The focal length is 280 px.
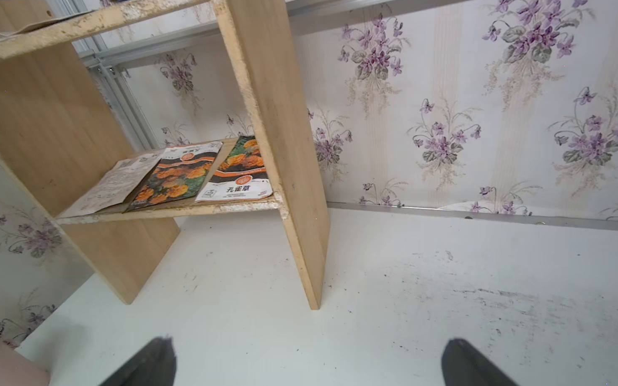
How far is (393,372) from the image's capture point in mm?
372

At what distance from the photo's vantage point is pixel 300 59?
1.802 ft

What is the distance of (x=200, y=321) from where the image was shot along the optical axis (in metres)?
0.492

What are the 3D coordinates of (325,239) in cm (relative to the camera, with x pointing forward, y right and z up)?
(56.1, 3.3, -8.6)

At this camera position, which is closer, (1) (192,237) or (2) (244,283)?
(2) (244,283)

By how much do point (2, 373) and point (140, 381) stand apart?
0.540 meters

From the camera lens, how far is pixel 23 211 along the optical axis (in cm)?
58.2

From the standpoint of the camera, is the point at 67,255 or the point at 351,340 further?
the point at 67,255

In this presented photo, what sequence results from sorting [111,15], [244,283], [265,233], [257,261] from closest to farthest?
[111,15] → [244,283] → [257,261] → [265,233]

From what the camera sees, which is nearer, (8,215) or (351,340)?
(351,340)

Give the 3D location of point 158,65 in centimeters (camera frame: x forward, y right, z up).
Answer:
(66.3, -35.9, 28.4)

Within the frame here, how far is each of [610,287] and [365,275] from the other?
13.18 inches

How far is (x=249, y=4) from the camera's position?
275mm

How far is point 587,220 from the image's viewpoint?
513 mm

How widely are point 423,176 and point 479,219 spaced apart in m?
0.127

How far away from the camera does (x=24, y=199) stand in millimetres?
583

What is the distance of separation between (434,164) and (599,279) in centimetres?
28.7

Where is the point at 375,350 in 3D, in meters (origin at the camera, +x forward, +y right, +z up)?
(0.397, 0.093, -0.206)

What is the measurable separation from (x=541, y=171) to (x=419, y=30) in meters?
0.329

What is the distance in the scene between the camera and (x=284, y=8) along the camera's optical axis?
0.393m

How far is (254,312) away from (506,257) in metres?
0.428

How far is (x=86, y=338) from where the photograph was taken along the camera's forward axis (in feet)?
1.678

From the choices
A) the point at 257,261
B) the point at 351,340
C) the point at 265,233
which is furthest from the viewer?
the point at 265,233
